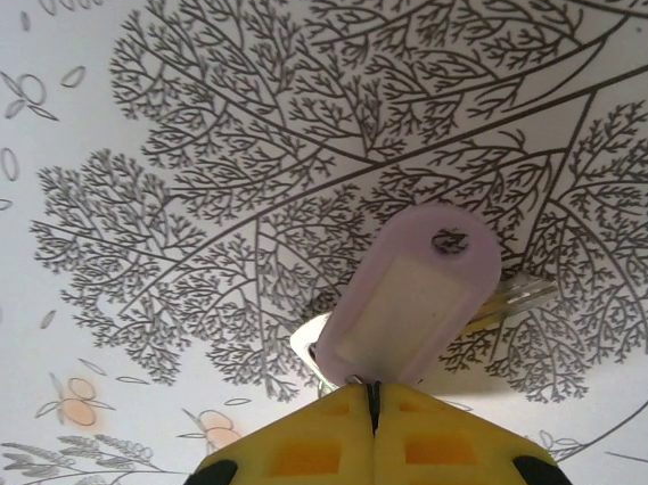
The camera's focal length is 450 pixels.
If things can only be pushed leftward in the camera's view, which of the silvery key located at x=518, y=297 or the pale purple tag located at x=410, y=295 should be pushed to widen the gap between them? the pale purple tag
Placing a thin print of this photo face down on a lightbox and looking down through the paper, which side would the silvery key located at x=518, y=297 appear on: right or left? left
